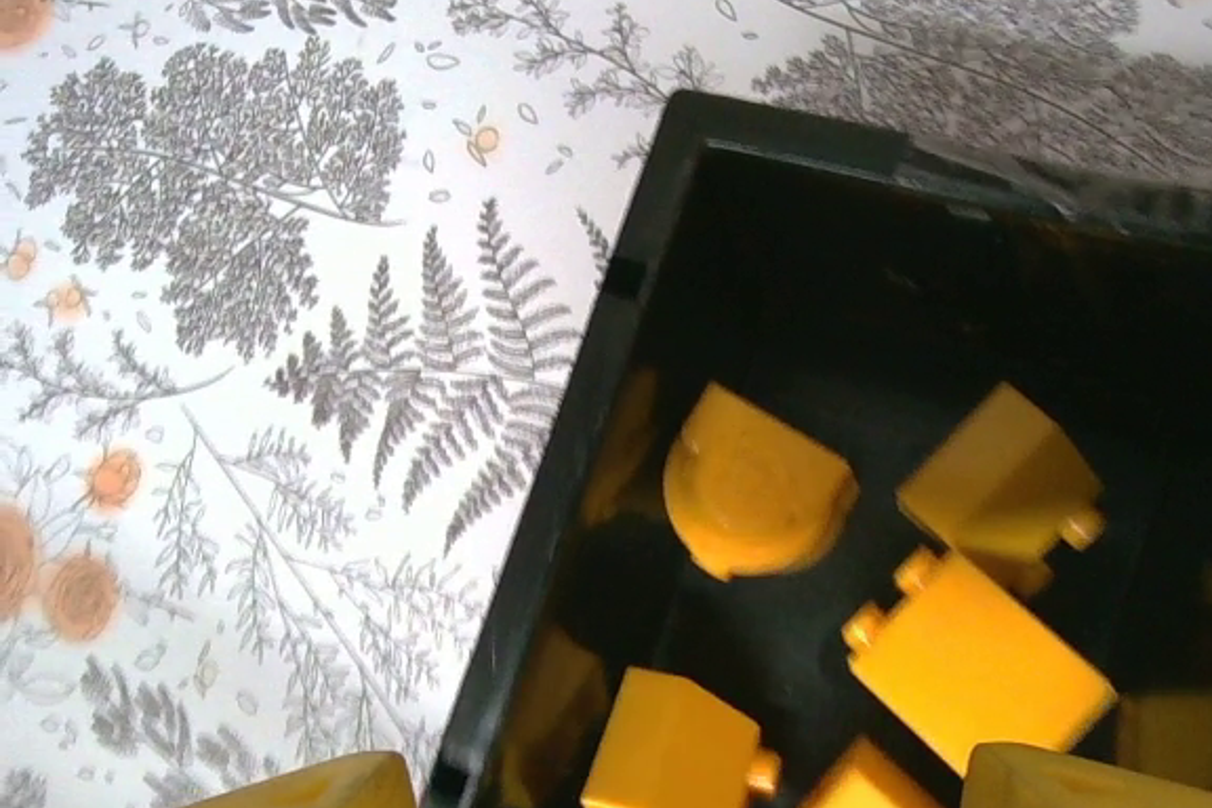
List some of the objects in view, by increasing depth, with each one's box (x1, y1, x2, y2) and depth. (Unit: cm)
yellow plastic block: [665, 383, 858, 581]; 15.7 cm
yellow plastic block: [844, 549, 1115, 774]; 15.8 cm
yellow plastic block: [896, 383, 1103, 593]; 16.2 cm

